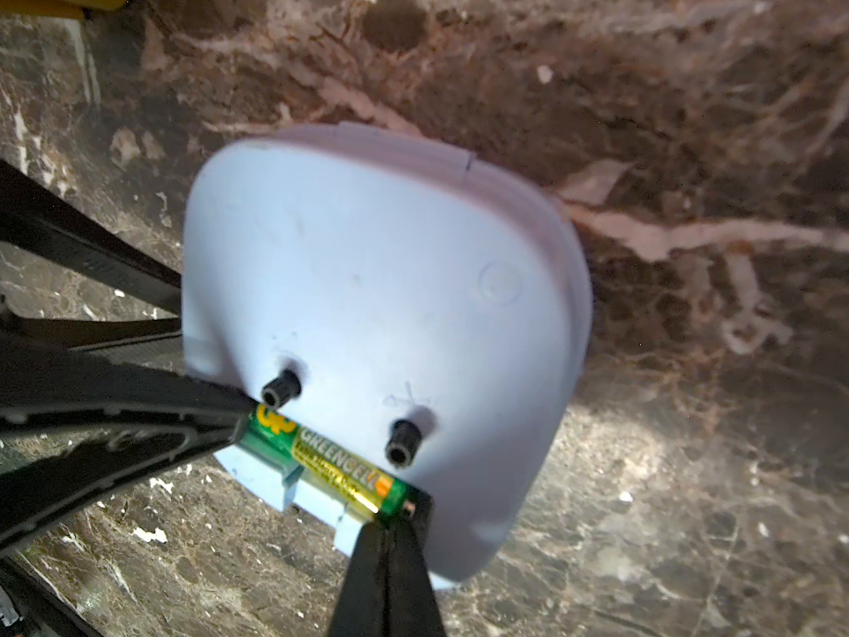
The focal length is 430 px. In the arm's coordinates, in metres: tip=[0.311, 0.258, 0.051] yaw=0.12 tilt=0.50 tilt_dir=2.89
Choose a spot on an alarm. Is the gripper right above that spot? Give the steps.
Alarm: pixel (370, 274)
Going straight down, the gripper lands at: (445, 437)
Error right in the picture ≈ 0.000 m
Error up in the picture ≈ 0.057 m
Picture right, in the arm's axes = (cos(yaw), sin(yaw)) = (cos(0.12), sin(0.12)) = (0.993, 0.120)
Picture up, in the arm's axes = (-sin(yaw), cos(yaw)) = (-0.120, 0.993)
Move = error right · picture right + error up · picture up = 0.000 · (0.993, 0.120) + 0.057 · (-0.120, 0.993) = (-0.007, 0.057) m
Target = tip + move = (0.311, 0.258) + (-0.007, 0.057) = (0.304, 0.315) m
Length of the move = √((-0.007)² + 0.057²) = 0.057 m
Lined up (within 0.02 m)? 0.057 ≥ 0.02, so no
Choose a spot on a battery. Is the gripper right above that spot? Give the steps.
Battery: pixel (324, 457)
Going straight down, the gripper lands at: (445, 437)
Error right in the picture ≈ -0.014 m
Error up in the picture ≈ 0.016 m (as if seen from straight overhead; perspective puts the point's pixel below the landing spot)
Picture right, in the arm's axes = (cos(yaw), sin(yaw)) = (cos(0.12), sin(0.12)) = (0.993, 0.120)
Picture up, in the arm's axes = (-sin(yaw), cos(yaw)) = (-0.120, 0.993)
Move = error right · picture right + error up · picture up = -0.014 · (0.993, 0.120) + 0.016 · (-0.120, 0.993) = (-0.016, 0.014) m
Target = tip + move = (0.311, 0.258) + (-0.016, 0.014) = (0.295, 0.272) m
Length of the move = √((-0.016)² + 0.014²) = 0.021 m
Lined up (within 0.02 m)? 0.021 ≥ 0.02, so no
